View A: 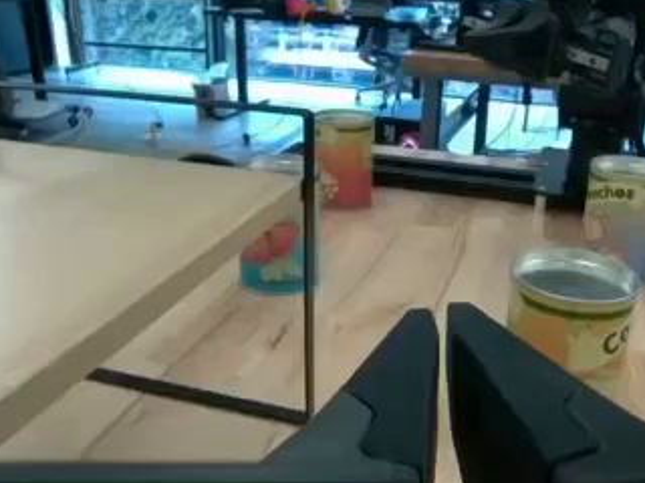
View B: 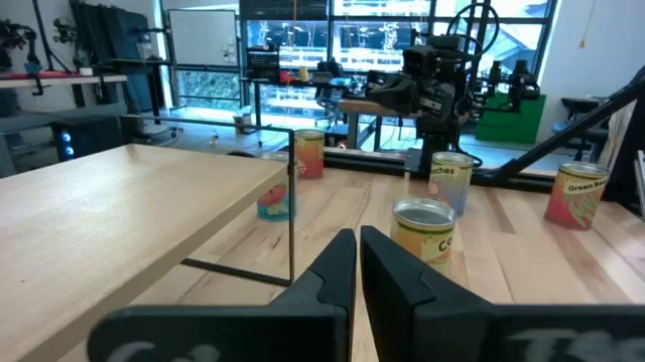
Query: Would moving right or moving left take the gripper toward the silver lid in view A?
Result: right
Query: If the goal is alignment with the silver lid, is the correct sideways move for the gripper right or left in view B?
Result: right
